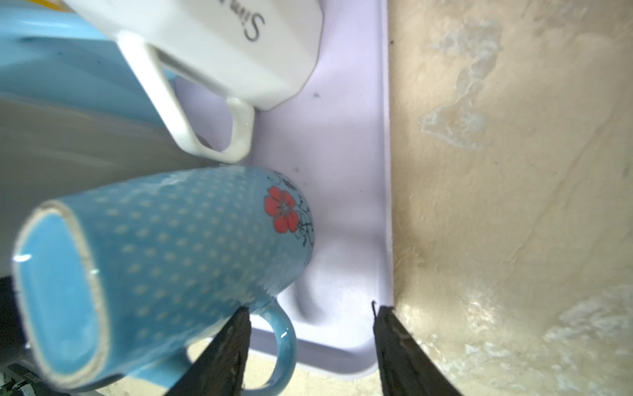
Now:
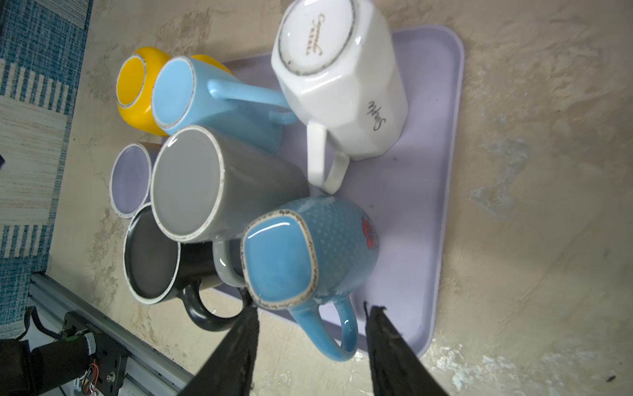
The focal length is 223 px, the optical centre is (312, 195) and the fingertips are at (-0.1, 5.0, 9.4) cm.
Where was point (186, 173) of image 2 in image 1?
out of view
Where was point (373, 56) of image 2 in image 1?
out of view
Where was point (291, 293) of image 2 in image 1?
[85, 358]
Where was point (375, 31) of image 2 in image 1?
out of view
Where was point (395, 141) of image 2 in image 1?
[311, 67]
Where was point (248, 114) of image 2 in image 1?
[87, 65]
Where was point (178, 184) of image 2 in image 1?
out of view
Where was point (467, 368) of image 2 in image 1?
[446, 364]
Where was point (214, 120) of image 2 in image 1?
[11, 79]
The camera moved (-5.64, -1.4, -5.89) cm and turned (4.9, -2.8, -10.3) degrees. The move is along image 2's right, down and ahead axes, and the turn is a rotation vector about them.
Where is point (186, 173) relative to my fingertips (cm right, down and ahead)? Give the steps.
Match in image 1: out of view, so can't triangulate
Estimated depth ≈ 15.5 cm
Right of the camera = (x - centre x) × depth / focal length = (186 - 312) × 15.5 / 223 = -8.8 cm
Down from the camera = (y - centre y) × depth / focal length = (173 - 195) × 15.5 / 223 = -1.5 cm
From the fingertips = (right, down, depth) - fingertips = (-8.8, -1.5, 15.5) - (-0.1, 5.0, 9.4) = (-8.7, -6.5, 6.1) cm
Between the fingers? no
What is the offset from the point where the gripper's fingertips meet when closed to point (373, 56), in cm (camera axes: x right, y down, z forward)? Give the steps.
Match in image 1: out of view, so can't triangulate
Estimated depth ≈ 11.9 cm
Right of the camera ≈ 3.3 cm
Down from the camera ≈ -7.0 cm
From the fingertips = (right, down, depth) - fingertips = (3.3, -7.0, 11.9) - (-0.1, 5.0, 9.4) = (3.4, -12.0, 2.5) cm
Between the fingers? no
